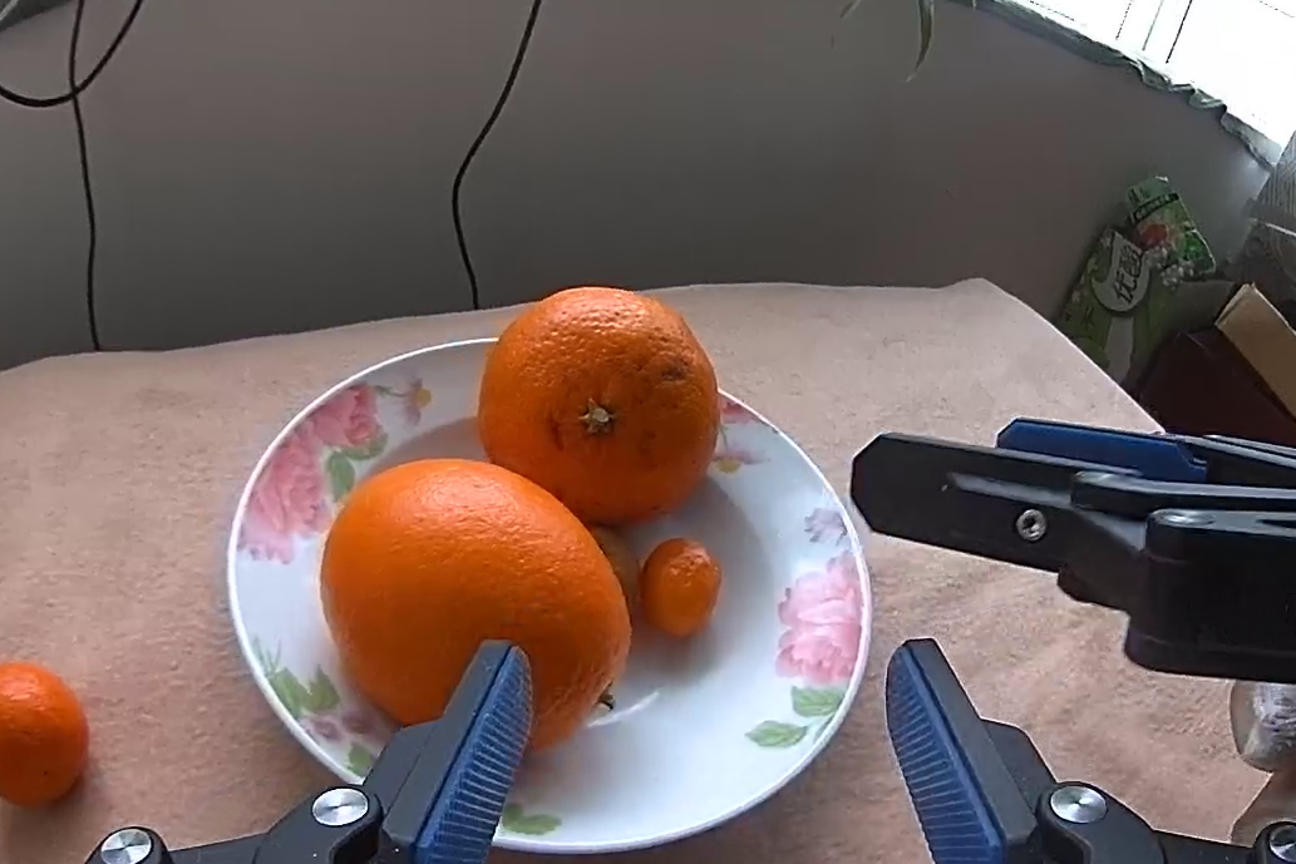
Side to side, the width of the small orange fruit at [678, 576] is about 2.2 centimeters.
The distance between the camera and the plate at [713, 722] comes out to 18.9 centimeters.
